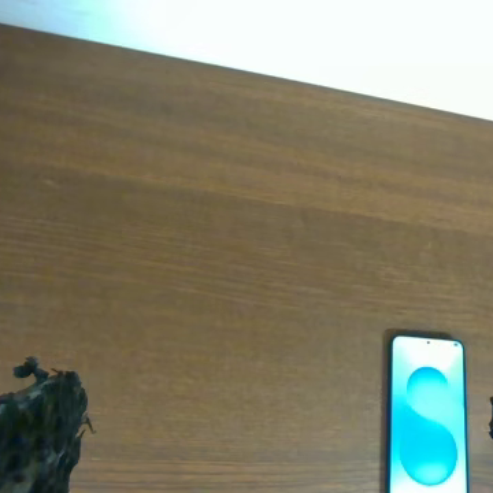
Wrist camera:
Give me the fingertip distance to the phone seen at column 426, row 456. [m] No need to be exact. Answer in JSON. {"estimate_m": 0.37}
